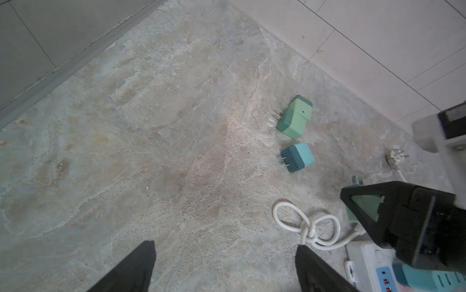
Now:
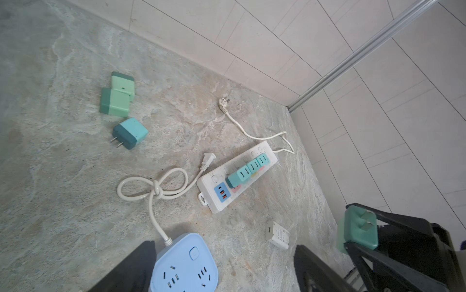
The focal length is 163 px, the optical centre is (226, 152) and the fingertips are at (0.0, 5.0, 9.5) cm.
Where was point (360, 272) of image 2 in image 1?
out of view
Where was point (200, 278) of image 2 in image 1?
out of view
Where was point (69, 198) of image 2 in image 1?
[239, 197]
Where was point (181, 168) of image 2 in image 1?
[335, 217]
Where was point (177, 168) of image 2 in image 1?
[332, 216]
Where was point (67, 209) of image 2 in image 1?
[236, 206]
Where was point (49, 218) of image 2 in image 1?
[224, 207]
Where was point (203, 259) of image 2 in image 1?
out of view
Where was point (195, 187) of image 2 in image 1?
[343, 249]
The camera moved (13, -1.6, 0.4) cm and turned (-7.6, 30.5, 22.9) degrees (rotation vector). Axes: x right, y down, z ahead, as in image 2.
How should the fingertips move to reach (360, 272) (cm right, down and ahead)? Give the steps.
Match in image 1: out of view, so can't triangulate
Depth ≈ 18.9 cm
Right of the camera ≈ 15.7 cm
Down from the camera ≈ 13.0 cm
From the fingertips = (right, down, depth) − fingertips = (15.7, 13.0, 18.9) − (0.0, 5.0, 9.5) = (15.7, 8.0, 9.4) cm
Between the fingers? no
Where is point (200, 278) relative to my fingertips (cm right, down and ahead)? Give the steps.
Match in image 1: out of view, so can't triangulate
Depth ≈ 25.2 cm
Right of the camera ≈ -4.1 cm
Down from the camera ≈ 18.2 cm
From the fingertips = (right, down, depth) − fingertips = (-4.1, 18.2, 25.2) − (0.0, 5.0, 9.5) = (-4.1, 13.2, 15.7) cm
Between the fingers? no
